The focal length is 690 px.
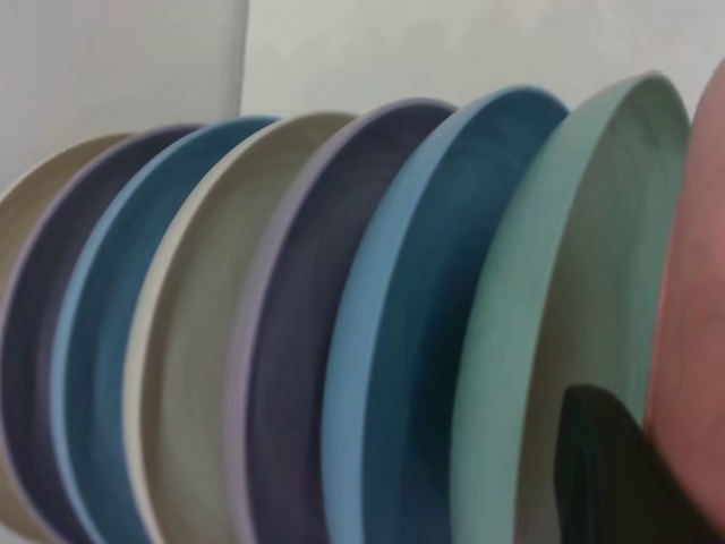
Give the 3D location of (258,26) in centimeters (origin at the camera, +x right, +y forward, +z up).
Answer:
(-7.8, 48.3, 17.6)

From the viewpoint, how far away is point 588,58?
31.6cm

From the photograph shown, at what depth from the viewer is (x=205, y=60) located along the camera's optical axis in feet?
1.746

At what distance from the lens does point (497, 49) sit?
1.137ft

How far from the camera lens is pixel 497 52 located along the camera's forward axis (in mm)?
347

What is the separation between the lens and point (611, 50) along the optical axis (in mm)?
310

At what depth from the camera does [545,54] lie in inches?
12.98

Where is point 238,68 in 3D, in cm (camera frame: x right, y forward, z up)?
(-9.9, 52.4, 15.9)

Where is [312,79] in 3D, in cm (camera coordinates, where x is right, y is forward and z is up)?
(-3.8, 45.1, 13.0)

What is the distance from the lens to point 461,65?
0.363m

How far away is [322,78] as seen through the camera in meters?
0.445

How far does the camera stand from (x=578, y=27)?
1.045ft
